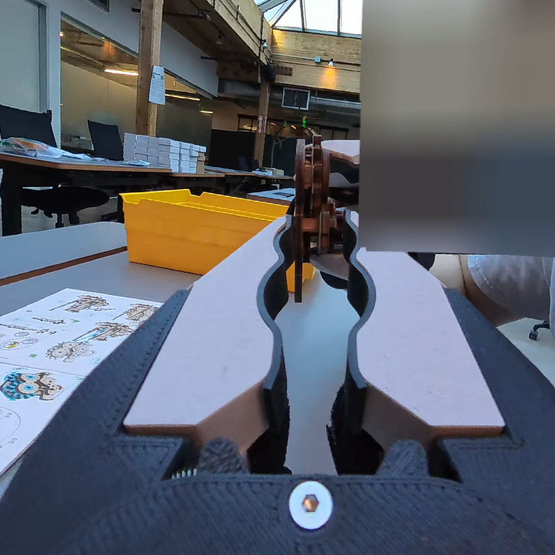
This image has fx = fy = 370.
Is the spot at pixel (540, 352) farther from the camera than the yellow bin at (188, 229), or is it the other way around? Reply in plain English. Of the spot at pixel (540, 352) and the yellow bin at (188, 229), the more remote from the camera is the spot at pixel (540, 352).
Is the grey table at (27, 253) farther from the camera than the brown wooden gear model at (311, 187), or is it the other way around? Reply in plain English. Of the grey table at (27, 253) and the brown wooden gear model at (311, 187), the more remote from the camera is the grey table.
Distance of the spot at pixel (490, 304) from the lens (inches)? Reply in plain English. The z-distance from the camera to the spot at pixel (490, 304) is 15.9 inches.
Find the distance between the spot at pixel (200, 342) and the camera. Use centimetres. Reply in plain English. The distance between the lens and the spot at pixel (200, 342) is 8.4 centimetres.
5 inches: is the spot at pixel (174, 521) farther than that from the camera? no
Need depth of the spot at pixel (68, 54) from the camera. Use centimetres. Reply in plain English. From the viewpoint of this photo, the spot at pixel (68, 54) is 507.9 centimetres away.
